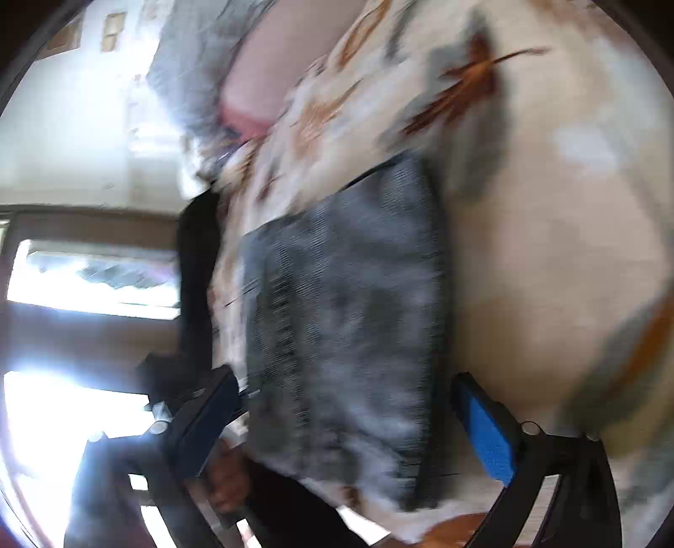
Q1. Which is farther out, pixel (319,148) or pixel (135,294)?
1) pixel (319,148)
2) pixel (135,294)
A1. 2)

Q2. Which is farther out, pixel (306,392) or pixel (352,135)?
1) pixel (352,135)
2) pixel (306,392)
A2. 1)

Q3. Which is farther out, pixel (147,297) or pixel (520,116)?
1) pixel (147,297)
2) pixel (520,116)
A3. 1)

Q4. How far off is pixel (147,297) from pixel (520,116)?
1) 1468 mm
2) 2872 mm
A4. 1)

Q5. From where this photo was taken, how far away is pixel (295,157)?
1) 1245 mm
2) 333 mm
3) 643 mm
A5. 2)

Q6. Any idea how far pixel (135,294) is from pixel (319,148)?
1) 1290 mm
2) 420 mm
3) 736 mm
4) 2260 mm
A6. 1)

